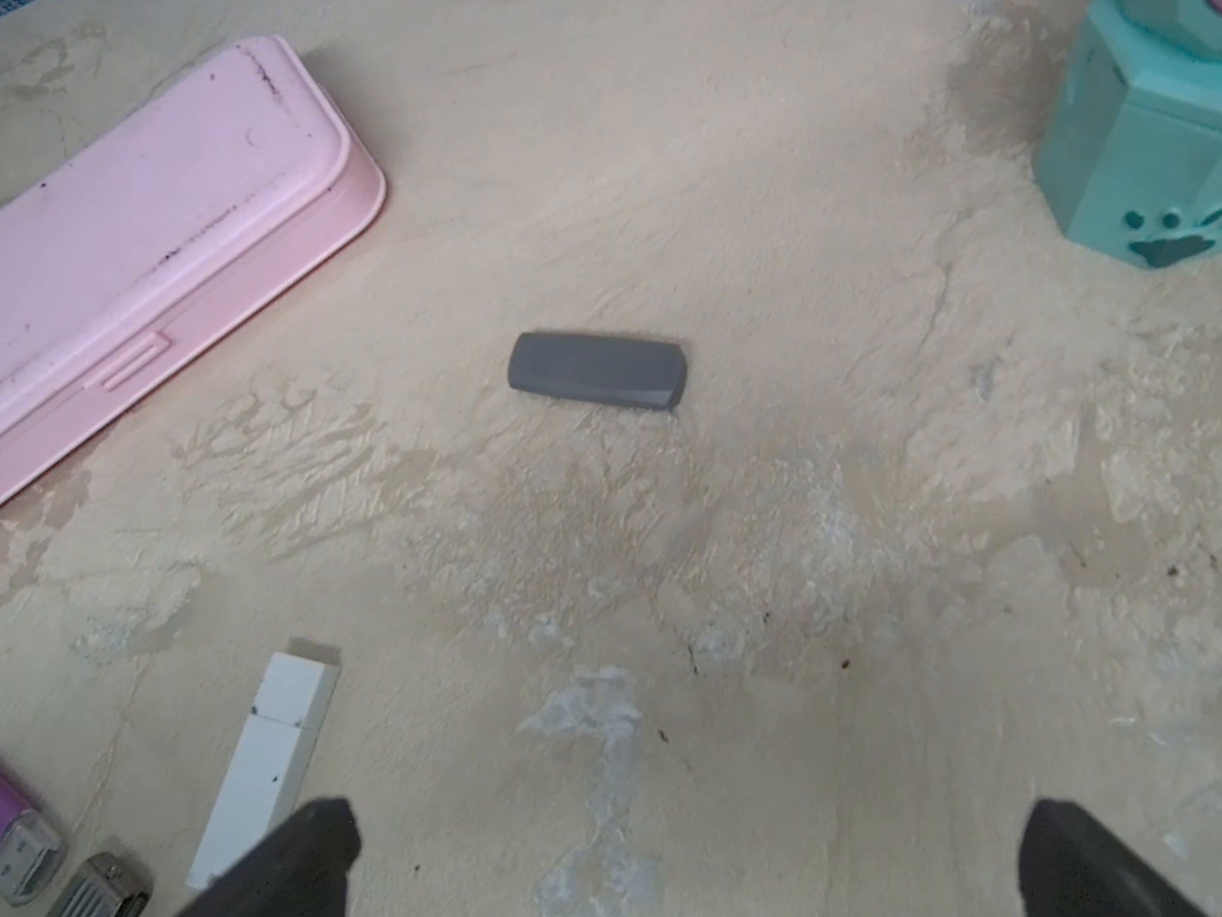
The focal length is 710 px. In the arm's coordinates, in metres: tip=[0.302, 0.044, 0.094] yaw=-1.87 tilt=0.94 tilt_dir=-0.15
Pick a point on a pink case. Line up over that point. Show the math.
Pink case: at (145, 248)
Spot straight below the gripper: (761, 836)
Gap right in the picture ~ -0.197 m
Gap up in the picture ~ 0.162 m
Picture right, in the arm's axes = (cos(yaw), sin(yaw)) = (cos(-1.87), sin(-1.87)) = (-0.295, -0.956)
Picture up, in the arm's axes = (-sin(yaw), cos(yaw)) = (0.956, -0.295)
Move = gap right * picture right + gap up * picture up = -0.197 * (-0.295, -0.956) + 0.162 * (0.956, -0.295) = (0.213, 0.141) m
Target = tip + move = (0.302, 0.044) + (0.213, 0.141) = (0.515, 0.185) m
Length of the move = sqrt(0.213**2 + 0.141**2) = 0.255 m
Lined up to begin with (within 0.02 m)? 0.255 >= 0.02, so no
